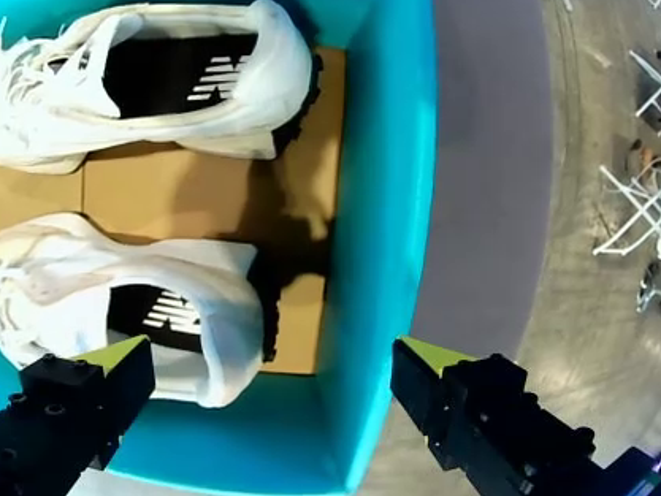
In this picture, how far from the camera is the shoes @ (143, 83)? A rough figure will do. I'd say 17 centimeters.
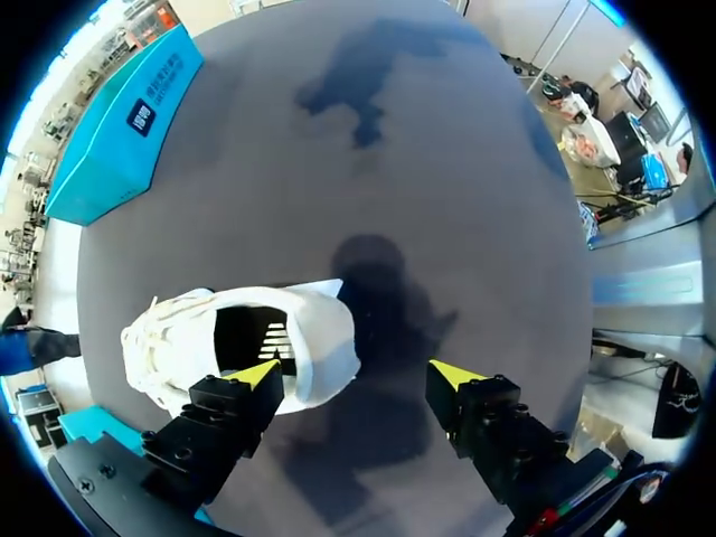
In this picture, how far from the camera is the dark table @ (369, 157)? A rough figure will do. I'd say 23 centimeters.
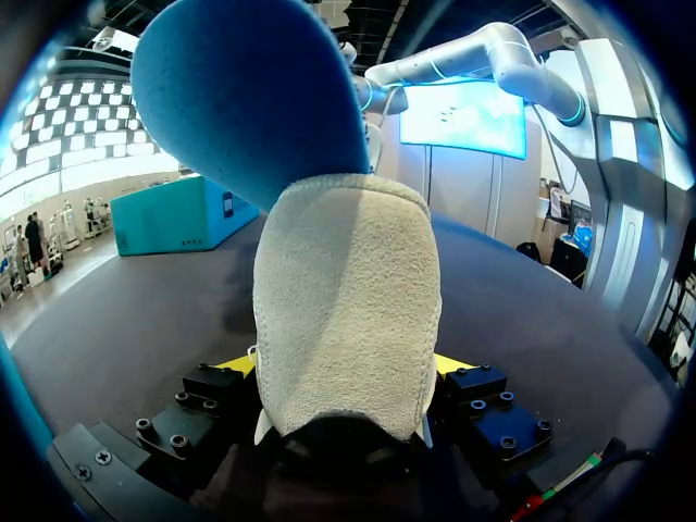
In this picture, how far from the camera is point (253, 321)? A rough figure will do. I'd say 20 centimeters.
